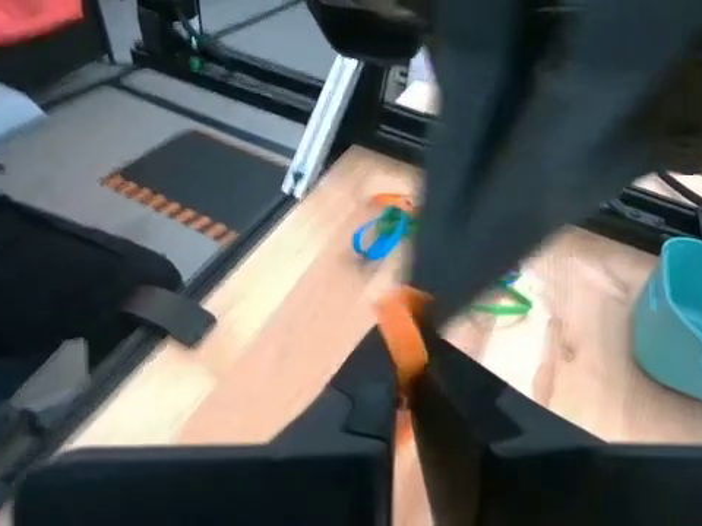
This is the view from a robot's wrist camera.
farther-by the spot at 401,266 vs the spot at 477,158 = 263mm
farther-by the spot at 81,50 vs the spot at 612,452 = 2103mm
farther-by the spot at 271,387 vs the spot at 459,212 = 177mm
true distance the spot at 401,266 to the spot at 459,212 = 264mm
the spot at 56,167 camera depth = 1678mm
Distance (the spot at 612,452, the spot at 81,50) = 2626mm
the spot at 56,167 to the spot at 271,387 straight line = 1765mm
